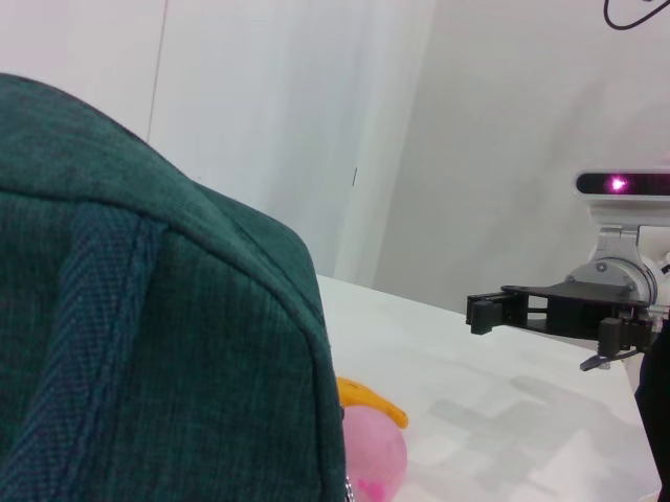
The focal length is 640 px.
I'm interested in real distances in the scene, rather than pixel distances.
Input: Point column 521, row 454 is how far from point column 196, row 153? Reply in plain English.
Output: The segment joining point column 196, row 153 and point column 521, row 454 has a length of 522 millimeters.
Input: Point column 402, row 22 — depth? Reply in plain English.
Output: Point column 402, row 22 lies at roughly 1353 millimeters from the camera.
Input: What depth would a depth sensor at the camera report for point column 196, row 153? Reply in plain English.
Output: The z-distance from the camera to point column 196, row 153 is 798 millimeters.
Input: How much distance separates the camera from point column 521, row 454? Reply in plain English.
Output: Point column 521, row 454 sits 480 millimeters from the camera.
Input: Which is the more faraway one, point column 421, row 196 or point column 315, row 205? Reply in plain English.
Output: Of the pair point column 421, row 196 and point column 315, row 205, the one farther out is point column 421, row 196.
